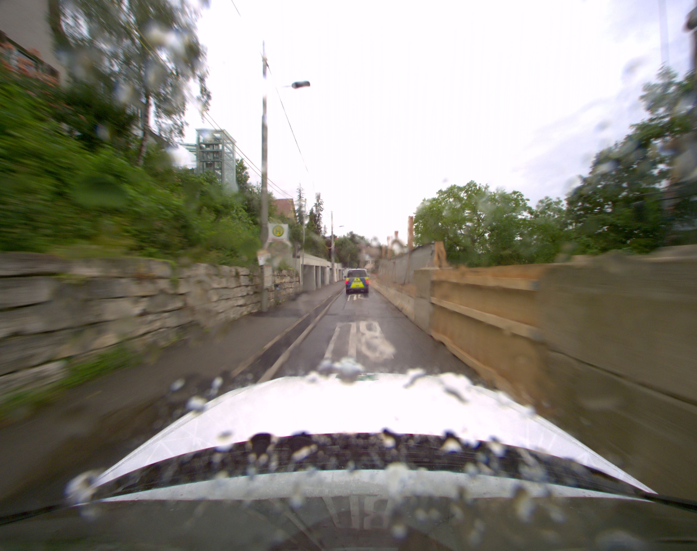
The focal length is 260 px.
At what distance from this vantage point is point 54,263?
11.3 feet

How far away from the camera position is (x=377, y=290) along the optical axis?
2164 cm

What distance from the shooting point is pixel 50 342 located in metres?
3.21

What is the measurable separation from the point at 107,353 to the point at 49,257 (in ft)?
4.98

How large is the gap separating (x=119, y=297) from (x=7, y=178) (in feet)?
7.40

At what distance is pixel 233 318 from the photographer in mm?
7820

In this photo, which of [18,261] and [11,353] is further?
[18,261]

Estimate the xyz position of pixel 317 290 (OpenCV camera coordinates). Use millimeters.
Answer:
(-2931, 1366, 21090)

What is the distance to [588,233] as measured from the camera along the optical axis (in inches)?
599

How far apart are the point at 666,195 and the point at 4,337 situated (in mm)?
10055

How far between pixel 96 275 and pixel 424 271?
6.39 metres

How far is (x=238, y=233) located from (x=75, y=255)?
812 centimetres

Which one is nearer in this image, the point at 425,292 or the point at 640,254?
the point at 640,254

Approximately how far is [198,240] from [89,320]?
427cm

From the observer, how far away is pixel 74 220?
4.54m

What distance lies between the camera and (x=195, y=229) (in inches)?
296

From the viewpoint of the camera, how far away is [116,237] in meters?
4.77

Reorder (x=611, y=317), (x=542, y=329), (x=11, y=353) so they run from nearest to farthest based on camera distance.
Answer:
1. (x=611, y=317)
2. (x=542, y=329)
3. (x=11, y=353)

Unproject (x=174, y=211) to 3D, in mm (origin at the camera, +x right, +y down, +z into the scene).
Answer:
(-4910, -1701, 7139)

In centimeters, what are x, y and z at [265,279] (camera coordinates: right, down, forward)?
(-323, 20, 957)

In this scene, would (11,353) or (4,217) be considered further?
(4,217)

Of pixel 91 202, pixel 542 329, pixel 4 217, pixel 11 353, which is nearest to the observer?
pixel 542 329

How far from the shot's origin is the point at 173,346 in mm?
5065
